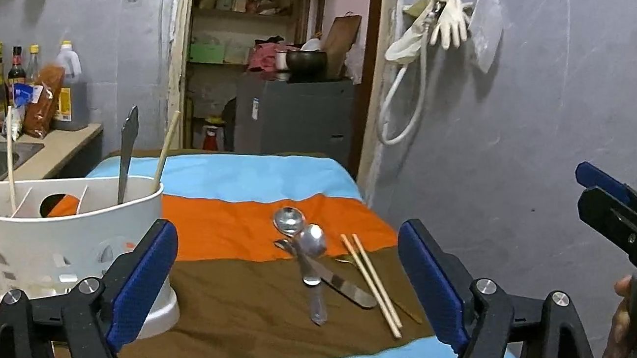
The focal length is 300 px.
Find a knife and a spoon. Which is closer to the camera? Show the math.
Knife: pixel (344, 287), depth ≈ 29.0 cm
Spoon: pixel (289, 221), depth ≈ 41.0 cm
Comparison: 29.0 < 41.0
Answer: knife
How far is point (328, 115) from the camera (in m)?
1.427
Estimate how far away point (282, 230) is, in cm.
40.2
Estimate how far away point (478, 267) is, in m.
0.705
